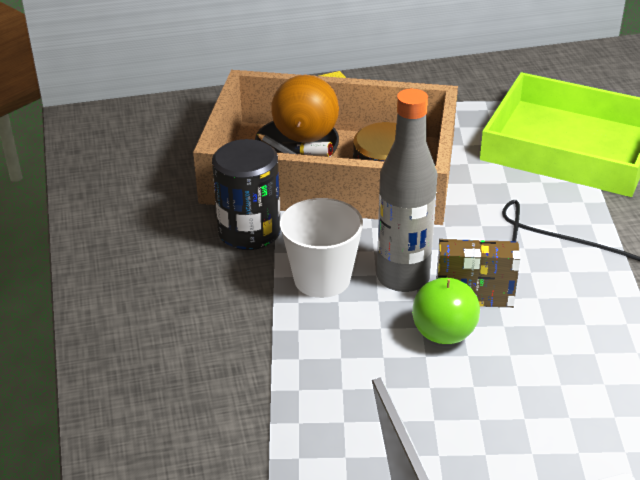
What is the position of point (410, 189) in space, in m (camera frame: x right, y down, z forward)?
(0.093, -0.052, 1.095)

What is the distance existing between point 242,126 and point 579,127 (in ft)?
1.49

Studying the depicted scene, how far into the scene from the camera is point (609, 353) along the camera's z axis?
1.10m

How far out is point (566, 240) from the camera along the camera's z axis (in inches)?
49.18

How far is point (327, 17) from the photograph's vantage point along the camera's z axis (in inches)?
67.24

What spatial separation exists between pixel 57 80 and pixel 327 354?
2.596 feet

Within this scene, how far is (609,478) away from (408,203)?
13.22 inches

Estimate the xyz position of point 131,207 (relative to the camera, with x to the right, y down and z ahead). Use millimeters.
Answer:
(-231, -40, 1311)

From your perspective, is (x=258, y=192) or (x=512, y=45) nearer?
(x=258, y=192)

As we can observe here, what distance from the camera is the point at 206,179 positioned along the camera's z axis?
1.29 metres

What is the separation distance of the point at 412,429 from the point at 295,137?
43.9cm

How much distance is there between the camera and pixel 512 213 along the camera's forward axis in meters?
1.29

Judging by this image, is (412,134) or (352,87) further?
(352,87)

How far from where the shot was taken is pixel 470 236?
1257mm

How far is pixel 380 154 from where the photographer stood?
1326mm

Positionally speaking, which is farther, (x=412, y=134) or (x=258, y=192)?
(x=258, y=192)

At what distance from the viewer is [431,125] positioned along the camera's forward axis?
1.41 m

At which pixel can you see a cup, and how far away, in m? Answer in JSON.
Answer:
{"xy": [321, 230], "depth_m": 1.200}
